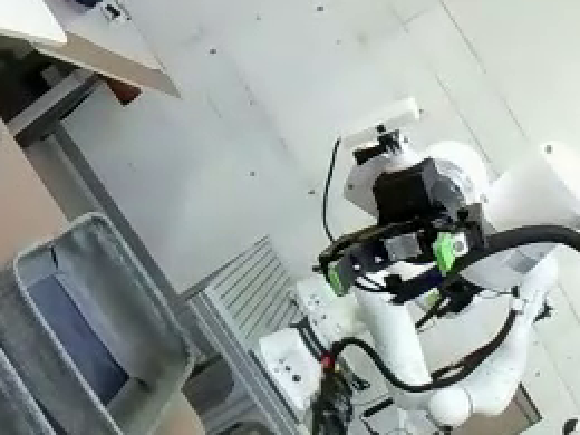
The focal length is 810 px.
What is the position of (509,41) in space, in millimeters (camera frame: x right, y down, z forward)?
(989, -811, 3526)

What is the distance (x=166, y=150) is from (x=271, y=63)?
2.113ft

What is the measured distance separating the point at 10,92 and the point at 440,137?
1914 mm

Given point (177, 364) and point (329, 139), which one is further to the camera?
point (329, 139)

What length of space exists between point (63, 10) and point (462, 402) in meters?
1.578

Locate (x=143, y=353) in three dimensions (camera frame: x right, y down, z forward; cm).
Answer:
(-18.0, 16.7, 97.9)

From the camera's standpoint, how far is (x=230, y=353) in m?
1.981

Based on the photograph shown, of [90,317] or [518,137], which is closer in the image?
[90,317]

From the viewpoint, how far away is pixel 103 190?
388.0 centimetres

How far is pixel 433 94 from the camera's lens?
361.0cm

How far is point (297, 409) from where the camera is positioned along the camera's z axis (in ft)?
6.562

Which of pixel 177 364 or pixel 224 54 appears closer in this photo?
pixel 177 364

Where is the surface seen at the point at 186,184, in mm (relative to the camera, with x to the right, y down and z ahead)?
(-485, -163, 3812)

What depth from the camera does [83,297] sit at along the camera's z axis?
957 millimetres

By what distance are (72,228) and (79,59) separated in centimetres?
142.0

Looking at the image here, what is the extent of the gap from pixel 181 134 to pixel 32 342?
3154 mm

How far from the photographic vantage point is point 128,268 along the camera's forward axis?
38.26 inches

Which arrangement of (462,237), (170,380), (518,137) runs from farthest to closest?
1. (518,137)
2. (170,380)
3. (462,237)

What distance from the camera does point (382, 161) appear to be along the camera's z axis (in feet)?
2.535

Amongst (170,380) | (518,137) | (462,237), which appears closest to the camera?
(462,237)

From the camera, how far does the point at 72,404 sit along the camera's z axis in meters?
0.701

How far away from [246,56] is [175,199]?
75.4 cm

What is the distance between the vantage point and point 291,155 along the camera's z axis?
12.222 ft
